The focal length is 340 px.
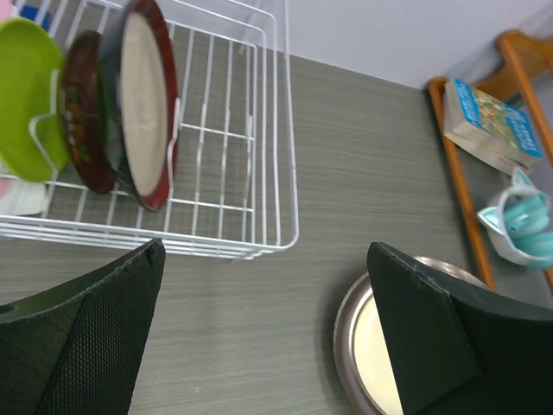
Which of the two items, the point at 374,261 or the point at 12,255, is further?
the point at 12,255

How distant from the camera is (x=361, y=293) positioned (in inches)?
16.86

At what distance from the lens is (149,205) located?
32.8 cm

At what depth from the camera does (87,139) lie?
28.5 centimetres

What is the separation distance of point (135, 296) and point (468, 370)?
3.99 inches

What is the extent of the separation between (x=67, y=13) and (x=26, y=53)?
211 mm

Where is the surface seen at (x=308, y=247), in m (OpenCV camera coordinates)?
(0.043, 0.052, 0.461)

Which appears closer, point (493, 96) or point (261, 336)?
point (261, 336)

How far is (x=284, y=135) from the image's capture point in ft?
1.724

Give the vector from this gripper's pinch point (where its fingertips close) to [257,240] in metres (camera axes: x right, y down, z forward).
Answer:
(-0.022, 0.022, 0.288)

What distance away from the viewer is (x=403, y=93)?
692 mm

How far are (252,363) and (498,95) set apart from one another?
73.7 cm

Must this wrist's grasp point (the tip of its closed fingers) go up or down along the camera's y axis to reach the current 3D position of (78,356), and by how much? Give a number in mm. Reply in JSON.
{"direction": "down", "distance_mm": 18}

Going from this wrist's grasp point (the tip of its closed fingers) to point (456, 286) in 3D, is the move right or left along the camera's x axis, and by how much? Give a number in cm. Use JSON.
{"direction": "right", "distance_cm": 5.3}

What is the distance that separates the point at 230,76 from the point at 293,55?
0.498 feet

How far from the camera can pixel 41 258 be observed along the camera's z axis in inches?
13.33

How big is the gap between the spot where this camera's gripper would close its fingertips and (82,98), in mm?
226

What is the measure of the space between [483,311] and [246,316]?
0.345 m

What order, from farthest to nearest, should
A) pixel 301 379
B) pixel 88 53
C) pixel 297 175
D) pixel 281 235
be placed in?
pixel 297 175
pixel 281 235
pixel 301 379
pixel 88 53

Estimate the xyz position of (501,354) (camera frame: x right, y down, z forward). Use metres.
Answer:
(0.044, 0.029, 0.066)

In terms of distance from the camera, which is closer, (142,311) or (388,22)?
(142,311)

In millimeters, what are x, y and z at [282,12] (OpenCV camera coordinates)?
(8, -316, 541)

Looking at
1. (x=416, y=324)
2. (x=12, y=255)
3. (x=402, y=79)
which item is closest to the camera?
(x=416, y=324)

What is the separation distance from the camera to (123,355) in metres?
0.108

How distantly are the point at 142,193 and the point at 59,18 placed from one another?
12.39 inches

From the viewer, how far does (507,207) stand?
22.24 inches

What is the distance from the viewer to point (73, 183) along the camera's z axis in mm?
377
